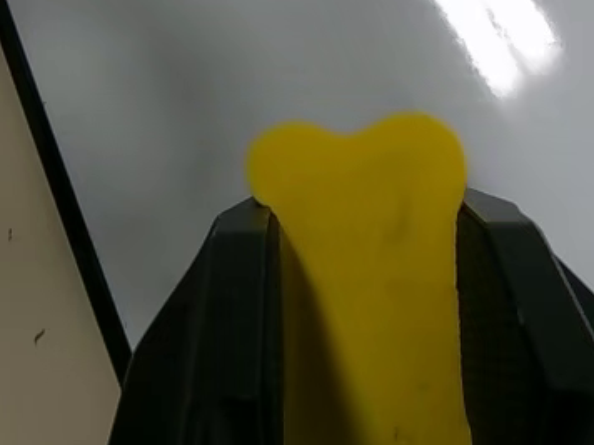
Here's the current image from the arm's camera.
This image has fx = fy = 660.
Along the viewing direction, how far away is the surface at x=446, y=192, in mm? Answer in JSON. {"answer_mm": 88}
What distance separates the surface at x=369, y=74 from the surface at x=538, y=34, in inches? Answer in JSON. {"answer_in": 1.2}
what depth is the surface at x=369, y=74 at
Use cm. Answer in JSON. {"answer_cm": 11.7}
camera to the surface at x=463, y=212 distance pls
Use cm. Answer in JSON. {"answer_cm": 8.7}
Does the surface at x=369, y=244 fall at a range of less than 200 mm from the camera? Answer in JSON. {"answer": true}
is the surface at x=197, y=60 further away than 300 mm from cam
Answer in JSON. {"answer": false}
